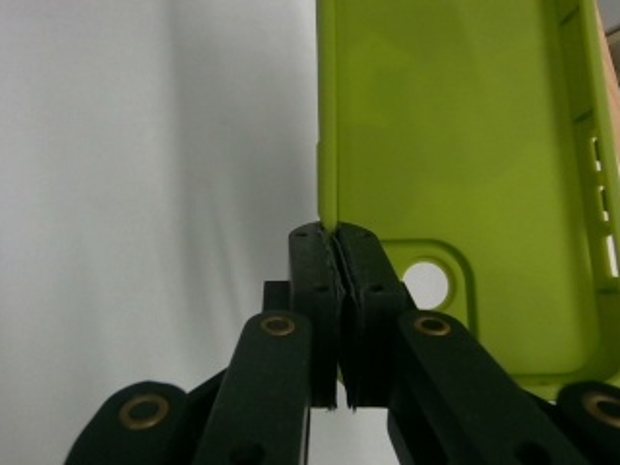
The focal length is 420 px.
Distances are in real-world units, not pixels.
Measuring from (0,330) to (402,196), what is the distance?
0.131 metres

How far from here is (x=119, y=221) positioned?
0.504ft

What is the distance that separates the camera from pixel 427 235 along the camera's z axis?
97 millimetres

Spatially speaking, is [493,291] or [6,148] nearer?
[493,291]

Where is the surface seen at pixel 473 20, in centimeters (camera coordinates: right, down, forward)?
(4.1, -5.3, 10.6)

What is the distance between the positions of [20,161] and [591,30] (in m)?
0.171

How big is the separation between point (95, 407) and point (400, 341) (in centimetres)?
12.1

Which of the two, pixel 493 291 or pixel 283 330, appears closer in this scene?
pixel 283 330

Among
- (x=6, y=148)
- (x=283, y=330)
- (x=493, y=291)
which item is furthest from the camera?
(x=6, y=148)

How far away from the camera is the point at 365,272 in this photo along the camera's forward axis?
7.7 cm

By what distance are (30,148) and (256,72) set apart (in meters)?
0.101

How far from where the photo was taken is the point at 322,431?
18.3 cm

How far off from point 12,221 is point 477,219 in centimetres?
14.3

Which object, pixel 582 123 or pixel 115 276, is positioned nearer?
pixel 582 123

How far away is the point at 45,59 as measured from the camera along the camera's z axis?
15.0cm

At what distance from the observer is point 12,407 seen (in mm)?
128

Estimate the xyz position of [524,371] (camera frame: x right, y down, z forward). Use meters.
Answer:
(0.047, 0.030, 0.094)

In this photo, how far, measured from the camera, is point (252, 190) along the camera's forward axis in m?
0.184

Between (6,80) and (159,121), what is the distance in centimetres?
5.3

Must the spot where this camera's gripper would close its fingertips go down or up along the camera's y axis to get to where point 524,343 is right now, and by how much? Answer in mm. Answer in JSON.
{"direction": "down", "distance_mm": 18}

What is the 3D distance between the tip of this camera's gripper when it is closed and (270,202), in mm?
81

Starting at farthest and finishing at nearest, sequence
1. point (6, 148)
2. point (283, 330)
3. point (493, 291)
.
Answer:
point (6, 148) → point (493, 291) → point (283, 330)

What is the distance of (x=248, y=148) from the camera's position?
0.187 m

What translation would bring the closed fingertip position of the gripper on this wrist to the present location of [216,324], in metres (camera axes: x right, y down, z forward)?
(-0.041, 0.030, 0.054)

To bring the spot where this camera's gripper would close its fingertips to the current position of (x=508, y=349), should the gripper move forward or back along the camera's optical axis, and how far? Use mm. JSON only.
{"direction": "back", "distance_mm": 18}

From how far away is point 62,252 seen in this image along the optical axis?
0.142 meters

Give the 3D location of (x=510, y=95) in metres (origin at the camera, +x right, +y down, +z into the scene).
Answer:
(0.048, -0.033, 0.102)
